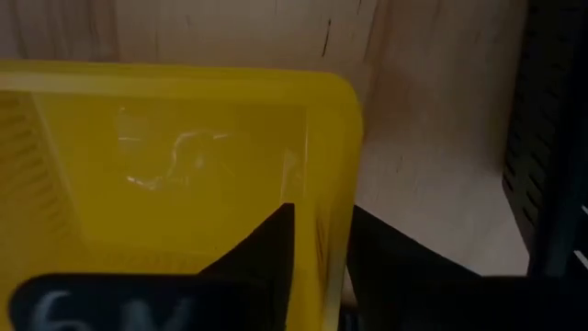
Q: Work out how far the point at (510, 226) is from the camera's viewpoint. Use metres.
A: 0.144 m
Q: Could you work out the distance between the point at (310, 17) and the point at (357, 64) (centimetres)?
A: 2.7 cm
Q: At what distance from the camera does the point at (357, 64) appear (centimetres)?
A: 12.3 cm
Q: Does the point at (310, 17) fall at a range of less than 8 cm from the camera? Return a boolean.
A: false
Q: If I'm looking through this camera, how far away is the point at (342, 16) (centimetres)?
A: 11.7 cm
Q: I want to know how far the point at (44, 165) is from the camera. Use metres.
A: 0.143 m
